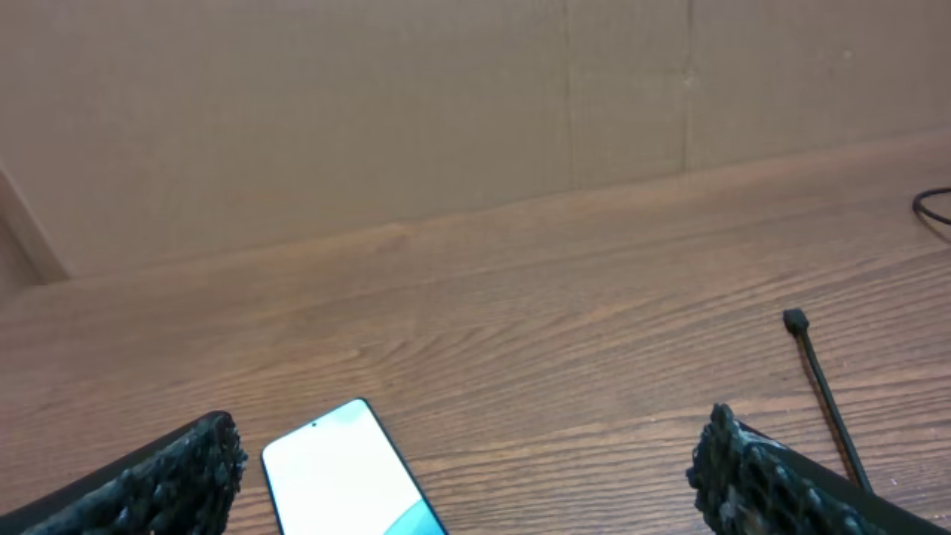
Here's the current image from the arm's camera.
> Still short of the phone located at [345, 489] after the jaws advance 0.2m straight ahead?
no
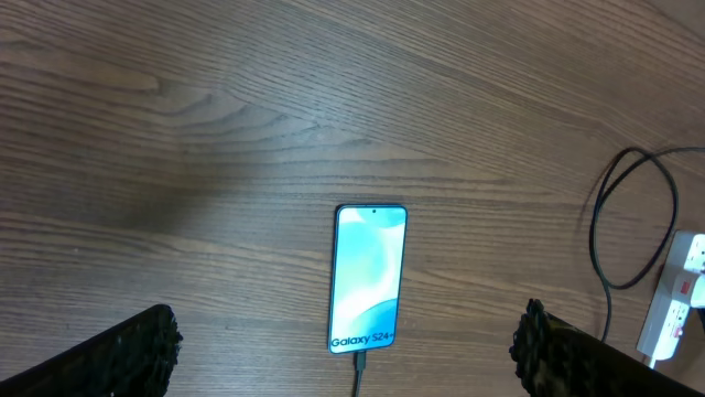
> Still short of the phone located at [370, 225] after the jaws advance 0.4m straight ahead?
no
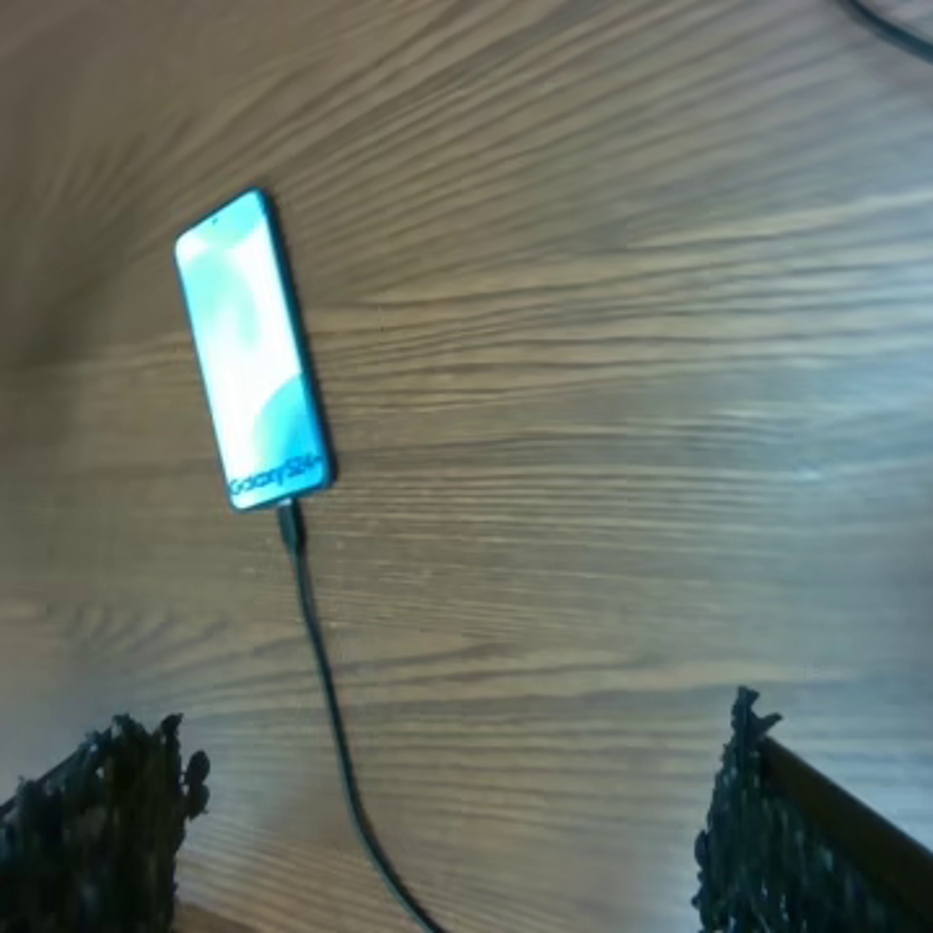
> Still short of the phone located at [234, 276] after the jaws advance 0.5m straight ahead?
no
